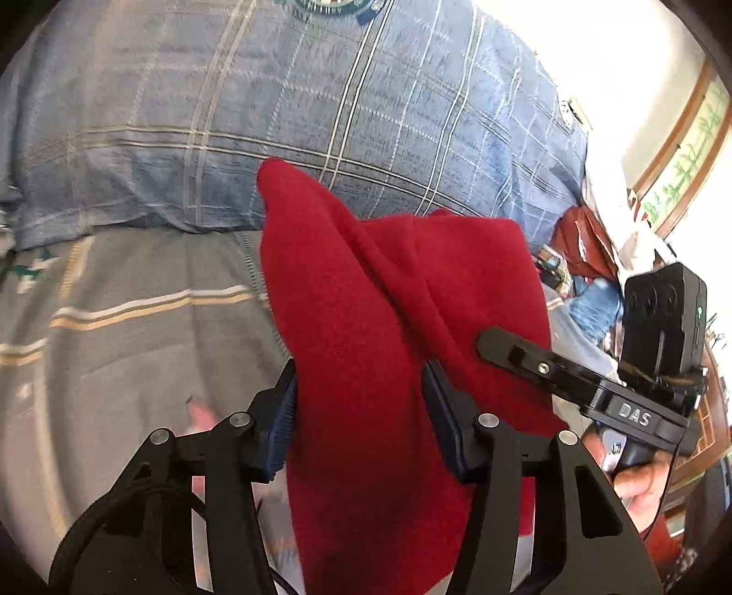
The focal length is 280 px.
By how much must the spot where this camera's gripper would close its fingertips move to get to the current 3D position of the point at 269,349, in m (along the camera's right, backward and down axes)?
(-0.074, -0.088, 0.005)

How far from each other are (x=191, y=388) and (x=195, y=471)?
124 millimetres

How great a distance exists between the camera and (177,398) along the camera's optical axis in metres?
0.157

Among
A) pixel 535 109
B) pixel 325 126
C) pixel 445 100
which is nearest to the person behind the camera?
pixel 325 126

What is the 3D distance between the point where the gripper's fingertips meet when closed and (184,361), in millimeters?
140

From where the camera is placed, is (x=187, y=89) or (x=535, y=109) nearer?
(x=187, y=89)

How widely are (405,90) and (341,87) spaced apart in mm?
89

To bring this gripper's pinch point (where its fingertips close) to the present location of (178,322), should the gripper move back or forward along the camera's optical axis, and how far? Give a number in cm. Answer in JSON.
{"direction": "forward", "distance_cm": 6.5}

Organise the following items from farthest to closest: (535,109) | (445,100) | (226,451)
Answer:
(535,109) > (445,100) > (226,451)

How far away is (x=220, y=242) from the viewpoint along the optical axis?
0.284 meters

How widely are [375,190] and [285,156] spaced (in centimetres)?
12.9

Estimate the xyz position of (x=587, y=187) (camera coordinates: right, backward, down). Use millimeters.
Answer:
(620, -543, -310)

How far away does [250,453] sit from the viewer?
0.066m

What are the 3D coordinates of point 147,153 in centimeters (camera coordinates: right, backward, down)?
(-21.1, -18.9, -14.6)

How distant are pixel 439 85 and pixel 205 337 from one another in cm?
40.9

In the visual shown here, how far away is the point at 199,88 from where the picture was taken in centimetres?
18.2

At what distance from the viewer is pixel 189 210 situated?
0.853 feet

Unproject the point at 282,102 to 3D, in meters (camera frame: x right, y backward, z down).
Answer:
(-0.083, -0.233, -0.207)

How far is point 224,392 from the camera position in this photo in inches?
6.99

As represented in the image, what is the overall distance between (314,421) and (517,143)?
21.52 inches

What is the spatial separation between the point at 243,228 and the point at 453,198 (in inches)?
12.41

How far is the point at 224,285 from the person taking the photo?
0.243 m

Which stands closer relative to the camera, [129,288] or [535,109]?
[129,288]

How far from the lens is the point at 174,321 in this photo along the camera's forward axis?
19.4 cm

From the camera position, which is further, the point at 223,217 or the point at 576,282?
the point at 576,282

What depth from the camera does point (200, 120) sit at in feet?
0.664

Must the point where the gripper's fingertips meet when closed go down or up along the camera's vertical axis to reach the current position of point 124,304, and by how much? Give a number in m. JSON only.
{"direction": "up", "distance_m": 0.032}
